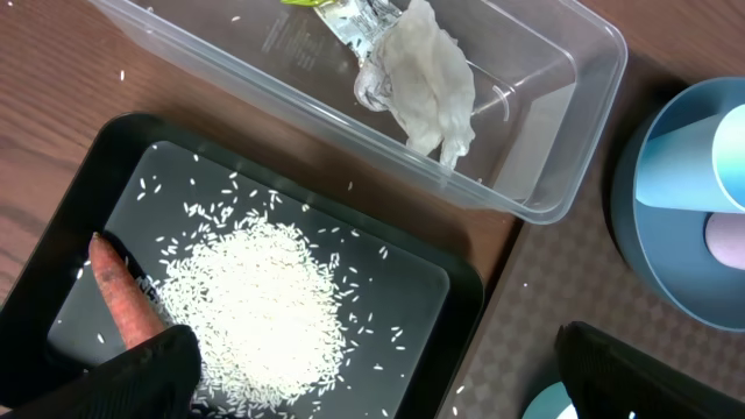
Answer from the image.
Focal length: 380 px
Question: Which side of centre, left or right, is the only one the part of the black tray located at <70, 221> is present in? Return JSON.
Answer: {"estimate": "left"}

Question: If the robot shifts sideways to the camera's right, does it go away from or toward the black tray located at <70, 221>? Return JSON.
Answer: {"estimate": "away from"}

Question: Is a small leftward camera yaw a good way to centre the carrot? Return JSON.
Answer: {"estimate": "yes"}

